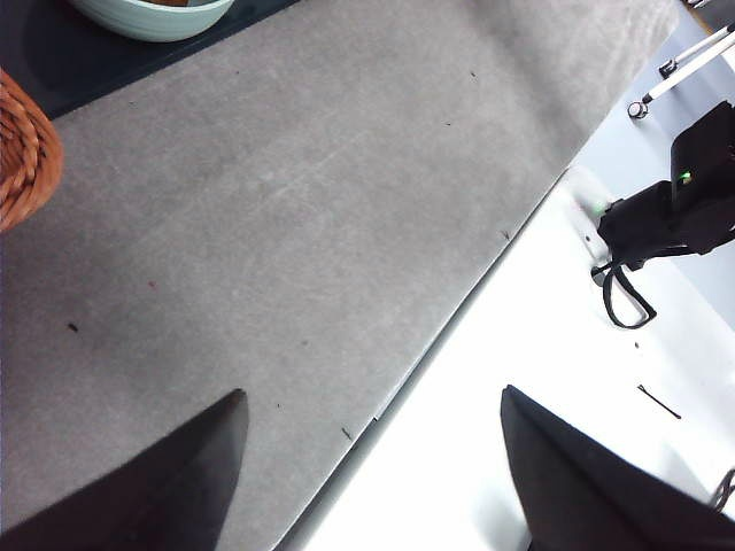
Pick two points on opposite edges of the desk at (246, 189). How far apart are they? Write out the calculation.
Actual span: about 25.2 cm
Endpoints: (118, 91), (434, 333)
Span in pixels = sqrt((434 - 118)^2 + (333 - 91)^2) = 398 px
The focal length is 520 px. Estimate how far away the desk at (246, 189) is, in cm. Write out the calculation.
Distance = focal length * actual span / span in pixels = 520 * 25.2 / 398 = 32.9 cm
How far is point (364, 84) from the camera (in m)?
0.41
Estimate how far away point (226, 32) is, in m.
0.36
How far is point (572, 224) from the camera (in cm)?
48.3
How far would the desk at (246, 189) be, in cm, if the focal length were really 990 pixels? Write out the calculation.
Distance = focal length * actual span / span in pixels = 990 * 25.2 / 398 = 62.7 cm
